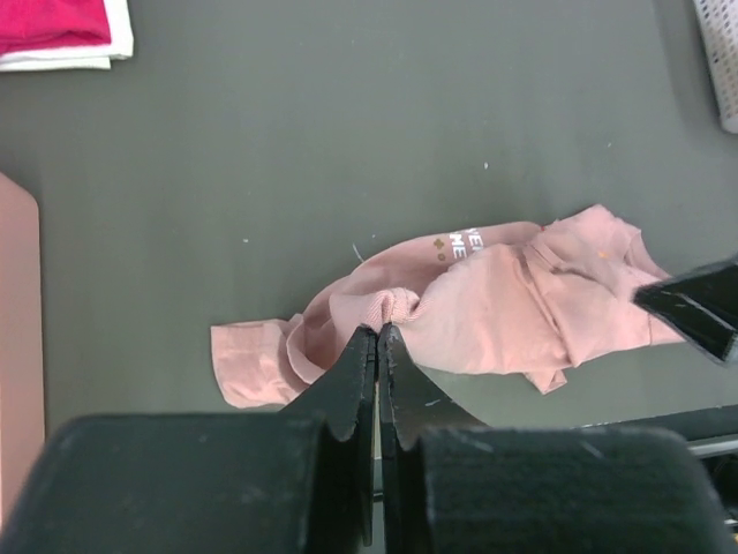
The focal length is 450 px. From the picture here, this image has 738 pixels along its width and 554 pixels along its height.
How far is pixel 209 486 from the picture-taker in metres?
0.031

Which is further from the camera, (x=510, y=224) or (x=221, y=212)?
(x=510, y=224)

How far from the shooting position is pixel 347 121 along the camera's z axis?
0.487 m

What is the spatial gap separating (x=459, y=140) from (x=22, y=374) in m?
0.472

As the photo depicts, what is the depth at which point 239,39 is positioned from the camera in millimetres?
475

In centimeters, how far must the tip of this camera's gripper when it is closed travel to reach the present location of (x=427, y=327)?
26.0

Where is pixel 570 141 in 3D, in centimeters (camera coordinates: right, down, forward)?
(23.6, -16.4, 54.0)

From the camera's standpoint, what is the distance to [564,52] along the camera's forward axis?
21.86 inches

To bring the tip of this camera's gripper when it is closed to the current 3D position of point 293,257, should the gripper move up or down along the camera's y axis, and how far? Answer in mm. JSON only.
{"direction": "up", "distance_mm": 39}

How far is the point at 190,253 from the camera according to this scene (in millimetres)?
439

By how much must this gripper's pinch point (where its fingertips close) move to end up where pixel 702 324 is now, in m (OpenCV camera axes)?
(0.210, 0.011, 0.138)

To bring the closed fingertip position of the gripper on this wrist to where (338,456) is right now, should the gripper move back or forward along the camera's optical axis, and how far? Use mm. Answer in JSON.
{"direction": "back", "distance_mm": 104}

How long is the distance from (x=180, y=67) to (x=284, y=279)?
24.4cm

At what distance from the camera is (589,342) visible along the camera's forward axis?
46.6 cm

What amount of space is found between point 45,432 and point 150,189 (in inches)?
9.40

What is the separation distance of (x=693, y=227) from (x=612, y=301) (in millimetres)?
195

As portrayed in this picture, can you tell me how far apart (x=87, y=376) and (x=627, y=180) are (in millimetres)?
627

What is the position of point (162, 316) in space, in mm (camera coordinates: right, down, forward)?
(-203, 37, 427)

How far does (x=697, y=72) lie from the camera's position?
0.592 m

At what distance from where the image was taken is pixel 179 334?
0.428 m

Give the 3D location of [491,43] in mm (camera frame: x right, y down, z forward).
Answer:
(140, -281, 536)

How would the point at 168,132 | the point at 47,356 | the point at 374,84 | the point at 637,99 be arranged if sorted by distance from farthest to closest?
the point at 637,99 → the point at 374,84 → the point at 168,132 → the point at 47,356

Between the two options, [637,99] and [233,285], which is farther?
[637,99]

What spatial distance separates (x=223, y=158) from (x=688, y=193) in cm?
56.3

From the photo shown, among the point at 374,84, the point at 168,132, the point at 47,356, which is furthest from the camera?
the point at 374,84

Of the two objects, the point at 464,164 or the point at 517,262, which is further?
the point at 464,164

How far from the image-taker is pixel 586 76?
1.826ft
